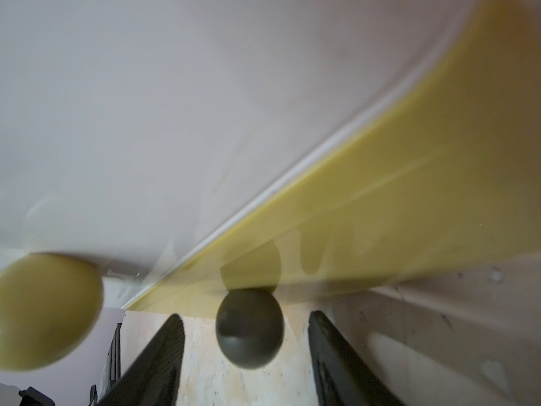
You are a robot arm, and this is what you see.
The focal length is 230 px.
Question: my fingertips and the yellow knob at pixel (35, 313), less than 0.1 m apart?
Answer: yes

